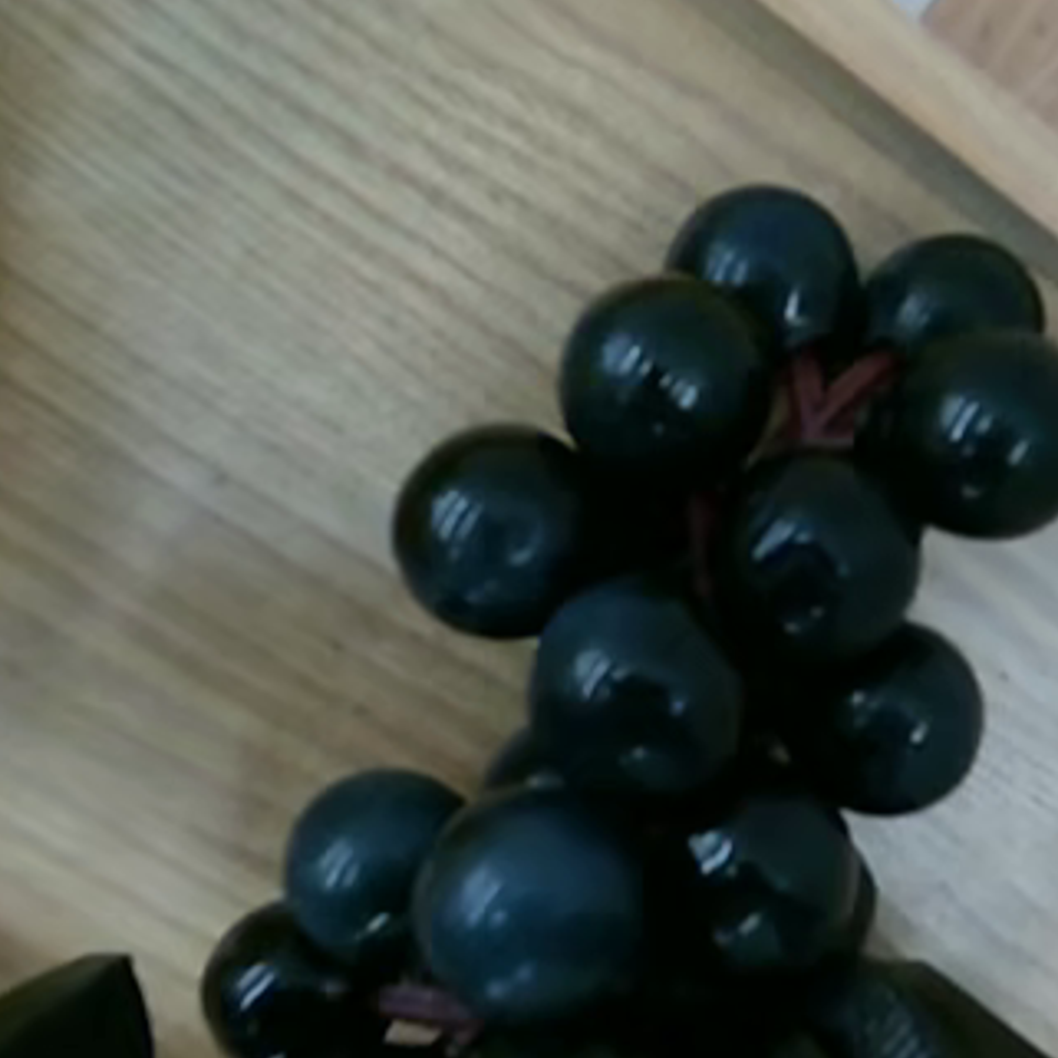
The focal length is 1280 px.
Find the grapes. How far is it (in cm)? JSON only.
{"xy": [677, 700], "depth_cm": 11.3}
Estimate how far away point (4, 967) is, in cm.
16.2
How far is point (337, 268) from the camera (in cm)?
14.8
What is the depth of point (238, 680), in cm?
15.7
